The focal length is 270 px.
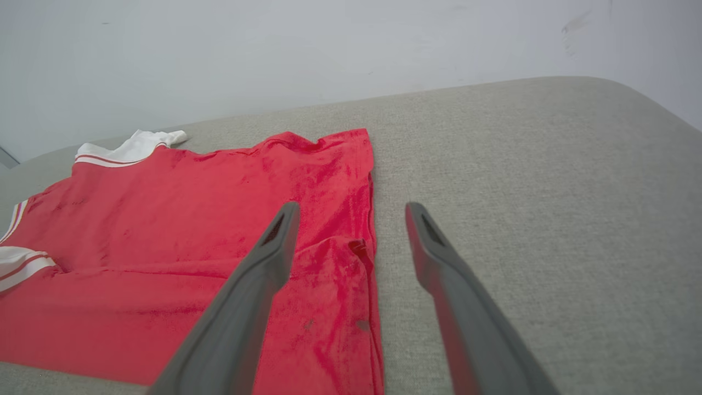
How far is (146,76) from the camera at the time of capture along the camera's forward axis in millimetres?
561

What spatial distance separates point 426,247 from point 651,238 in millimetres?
203

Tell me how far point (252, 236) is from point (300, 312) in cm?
8.3

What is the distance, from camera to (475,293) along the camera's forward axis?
70 mm

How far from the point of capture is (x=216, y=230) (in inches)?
9.36

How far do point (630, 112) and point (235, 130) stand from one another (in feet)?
1.598

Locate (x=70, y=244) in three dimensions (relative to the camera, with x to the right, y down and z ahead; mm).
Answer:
(-282, 50, 260)

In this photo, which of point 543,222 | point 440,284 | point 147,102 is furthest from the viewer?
point 147,102

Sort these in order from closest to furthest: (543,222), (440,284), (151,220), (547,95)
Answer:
(440,284), (543,222), (151,220), (547,95)

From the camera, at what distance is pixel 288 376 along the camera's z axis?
149 millimetres

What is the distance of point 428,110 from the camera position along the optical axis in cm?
33.8

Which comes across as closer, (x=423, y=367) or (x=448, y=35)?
(x=423, y=367)

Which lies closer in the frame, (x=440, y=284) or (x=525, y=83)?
(x=440, y=284)

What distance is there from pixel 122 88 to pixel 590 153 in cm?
83.0

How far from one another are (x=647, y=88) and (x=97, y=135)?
4.142 ft

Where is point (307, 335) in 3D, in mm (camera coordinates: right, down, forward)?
(-26, 85, 162)

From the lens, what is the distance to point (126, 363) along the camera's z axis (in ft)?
0.558

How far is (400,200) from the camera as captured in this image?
229 mm

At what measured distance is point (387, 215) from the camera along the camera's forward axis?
0.220m

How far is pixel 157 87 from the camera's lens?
22.69 inches

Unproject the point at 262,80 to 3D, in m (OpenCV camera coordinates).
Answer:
(-0.180, -0.238, 0.554)

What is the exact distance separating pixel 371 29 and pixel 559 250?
1.531ft

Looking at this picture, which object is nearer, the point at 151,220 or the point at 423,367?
the point at 423,367
